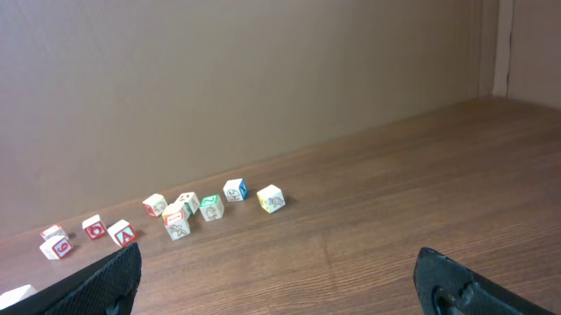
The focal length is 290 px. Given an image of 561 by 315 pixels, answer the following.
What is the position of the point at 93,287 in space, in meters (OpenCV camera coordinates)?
(-0.047, 0.033, 0.071)

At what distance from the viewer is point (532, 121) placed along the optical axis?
497 mm

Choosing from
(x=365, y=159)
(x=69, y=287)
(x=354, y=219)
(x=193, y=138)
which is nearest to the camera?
(x=69, y=287)

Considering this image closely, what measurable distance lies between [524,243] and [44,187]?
83.1cm

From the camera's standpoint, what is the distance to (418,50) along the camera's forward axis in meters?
0.592

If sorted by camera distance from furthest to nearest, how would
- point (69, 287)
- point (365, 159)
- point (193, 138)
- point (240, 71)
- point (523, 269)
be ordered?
point (193, 138) > point (240, 71) > point (365, 159) > point (523, 269) > point (69, 287)

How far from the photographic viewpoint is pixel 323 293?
30.0 centimetres

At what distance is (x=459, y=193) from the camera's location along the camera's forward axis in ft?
1.252

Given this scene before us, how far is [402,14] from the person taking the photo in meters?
0.560

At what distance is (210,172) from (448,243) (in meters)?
0.482

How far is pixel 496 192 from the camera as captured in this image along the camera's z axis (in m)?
0.364

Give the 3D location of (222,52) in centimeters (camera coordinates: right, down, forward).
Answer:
(-10.8, -20.1, 54.9)

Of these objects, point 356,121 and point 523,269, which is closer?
point 523,269

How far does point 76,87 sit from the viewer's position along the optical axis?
1.780 feet

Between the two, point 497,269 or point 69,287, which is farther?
point 497,269

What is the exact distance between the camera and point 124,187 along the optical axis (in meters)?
0.637

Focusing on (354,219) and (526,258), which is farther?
(354,219)

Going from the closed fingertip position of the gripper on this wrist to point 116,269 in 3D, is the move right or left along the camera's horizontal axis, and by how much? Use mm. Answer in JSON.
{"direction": "left", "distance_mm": 46}

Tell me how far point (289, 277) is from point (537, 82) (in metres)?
0.611

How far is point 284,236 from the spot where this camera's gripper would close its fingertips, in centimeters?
31.3

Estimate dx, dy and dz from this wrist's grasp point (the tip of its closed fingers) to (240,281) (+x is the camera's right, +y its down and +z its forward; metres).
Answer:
(-0.045, 0.117, 0.250)

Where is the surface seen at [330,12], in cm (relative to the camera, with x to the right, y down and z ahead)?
(10.2, -27.7, 54.4)

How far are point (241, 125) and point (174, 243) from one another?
27.5 centimetres

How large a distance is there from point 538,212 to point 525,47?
418mm

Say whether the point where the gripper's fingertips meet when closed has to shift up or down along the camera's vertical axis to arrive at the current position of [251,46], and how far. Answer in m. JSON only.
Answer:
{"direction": "up", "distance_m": 0.248}

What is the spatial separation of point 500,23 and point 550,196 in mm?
435

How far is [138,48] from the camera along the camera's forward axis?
528mm
